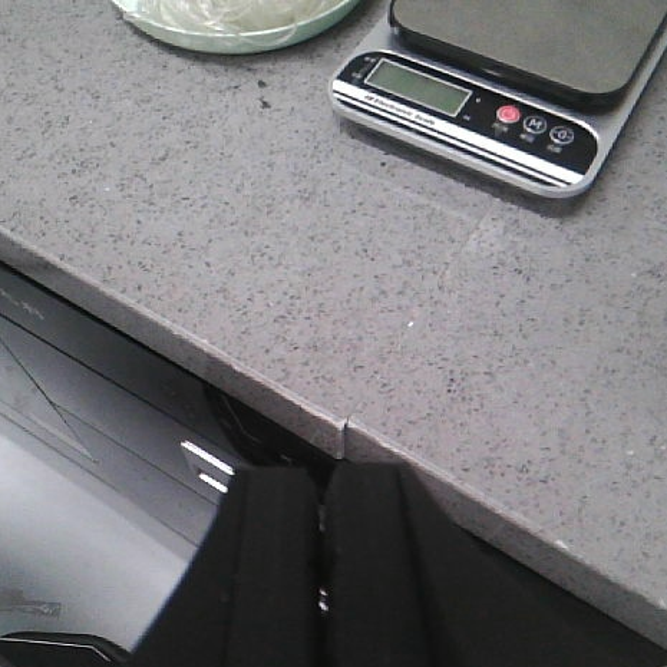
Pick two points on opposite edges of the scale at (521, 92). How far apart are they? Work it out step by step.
True size ≈ 15.9 cm
Opposite edges: (332, 98), (637, 98)
Size in pixels = 637 − 332 = 305 px
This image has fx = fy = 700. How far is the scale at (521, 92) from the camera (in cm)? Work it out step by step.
Distance = focal length × true size / size in pixels = 700 × 15.9 / 305 = 36.5 cm
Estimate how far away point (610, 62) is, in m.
0.366
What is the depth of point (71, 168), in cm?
38.5
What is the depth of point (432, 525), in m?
0.091
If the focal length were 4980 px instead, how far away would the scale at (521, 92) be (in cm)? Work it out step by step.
Distance = focal length × true size / size in pixels = 4980 × 15.9 / 305 = 259.6 cm
